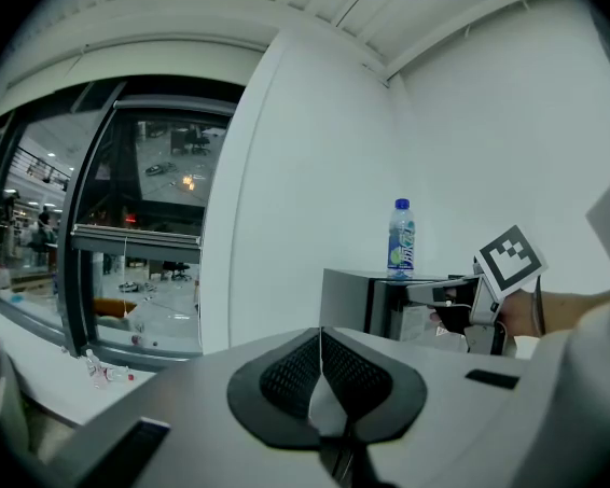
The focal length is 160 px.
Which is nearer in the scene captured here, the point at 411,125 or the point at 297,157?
the point at 297,157

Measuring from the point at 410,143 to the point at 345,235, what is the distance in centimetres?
85.4

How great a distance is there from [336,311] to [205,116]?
119.8 cm

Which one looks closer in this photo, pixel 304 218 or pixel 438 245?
pixel 304 218

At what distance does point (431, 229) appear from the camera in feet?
2.490

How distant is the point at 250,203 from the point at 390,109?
51.21 inches

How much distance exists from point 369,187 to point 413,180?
14.73 inches

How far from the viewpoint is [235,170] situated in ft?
1.772

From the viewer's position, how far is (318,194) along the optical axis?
2.188 ft

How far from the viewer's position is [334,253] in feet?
2.219

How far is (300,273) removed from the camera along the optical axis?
0.618 m

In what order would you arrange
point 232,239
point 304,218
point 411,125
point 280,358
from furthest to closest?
point 411,125 → point 304,218 → point 232,239 → point 280,358

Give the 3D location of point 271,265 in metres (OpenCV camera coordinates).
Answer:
(-0.123, 0.078, 0.582)

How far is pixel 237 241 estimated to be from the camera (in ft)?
1.801

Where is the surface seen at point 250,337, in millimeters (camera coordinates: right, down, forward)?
(-202, 341, 536)

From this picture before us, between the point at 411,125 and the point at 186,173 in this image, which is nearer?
the point at 186,173

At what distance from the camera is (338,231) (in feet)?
2.270

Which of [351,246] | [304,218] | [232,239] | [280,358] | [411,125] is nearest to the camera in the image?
[280,358]

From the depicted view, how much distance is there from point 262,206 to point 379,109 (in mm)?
1118

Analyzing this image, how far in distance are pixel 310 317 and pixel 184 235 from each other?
684 mm

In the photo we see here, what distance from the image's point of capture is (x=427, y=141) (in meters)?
0.780

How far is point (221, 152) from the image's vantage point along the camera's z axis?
52.1 cm

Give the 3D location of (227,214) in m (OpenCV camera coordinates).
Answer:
(-0.262, -0.098, 0.526)
